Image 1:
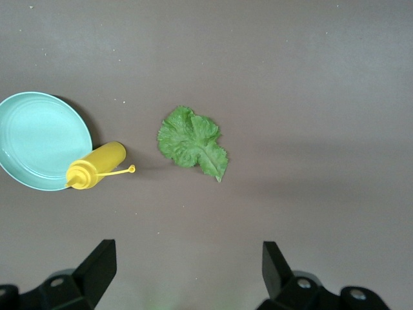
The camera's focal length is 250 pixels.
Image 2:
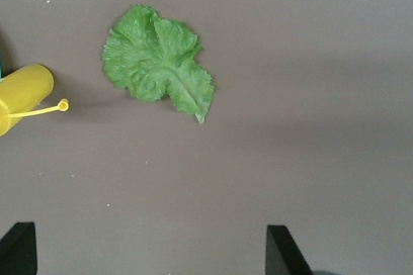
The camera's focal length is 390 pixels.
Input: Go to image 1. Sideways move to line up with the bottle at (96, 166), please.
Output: It's 0.159 m to the left.
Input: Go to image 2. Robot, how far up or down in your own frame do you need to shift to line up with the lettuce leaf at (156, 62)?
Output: That's 0.058 m up, gripper frame.
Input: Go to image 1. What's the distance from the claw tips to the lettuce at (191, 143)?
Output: Something like 0.345 m.
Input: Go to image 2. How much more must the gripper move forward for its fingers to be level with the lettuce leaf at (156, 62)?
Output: 0.341 m.
